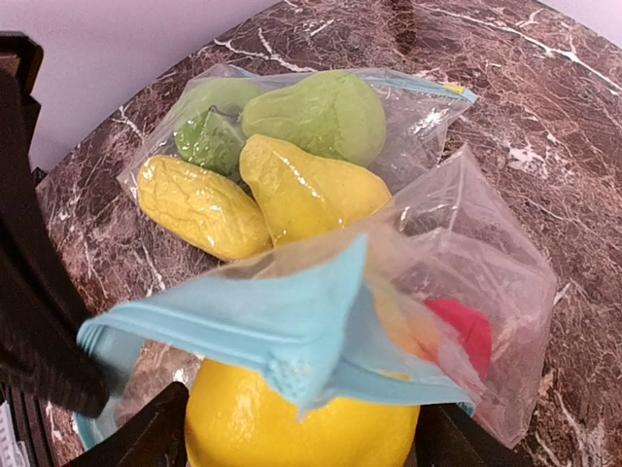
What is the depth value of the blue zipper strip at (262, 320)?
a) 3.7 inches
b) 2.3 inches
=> b)
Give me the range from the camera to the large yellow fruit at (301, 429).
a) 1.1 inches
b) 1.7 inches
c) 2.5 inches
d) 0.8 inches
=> c)
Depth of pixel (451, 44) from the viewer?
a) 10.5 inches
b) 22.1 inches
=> a)
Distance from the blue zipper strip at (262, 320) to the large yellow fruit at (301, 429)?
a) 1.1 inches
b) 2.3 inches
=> a)
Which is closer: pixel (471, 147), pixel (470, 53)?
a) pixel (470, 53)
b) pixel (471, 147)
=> b)
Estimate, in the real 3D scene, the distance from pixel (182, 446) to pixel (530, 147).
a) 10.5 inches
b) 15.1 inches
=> a)
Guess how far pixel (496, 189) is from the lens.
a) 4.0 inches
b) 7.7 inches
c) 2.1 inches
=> b)
